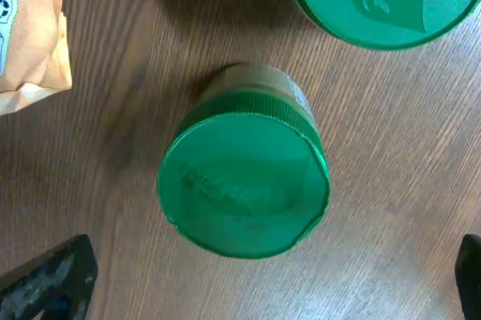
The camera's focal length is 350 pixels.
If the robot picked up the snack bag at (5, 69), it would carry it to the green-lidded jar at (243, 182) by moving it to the right in the frame.
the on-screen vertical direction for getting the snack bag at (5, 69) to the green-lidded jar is down
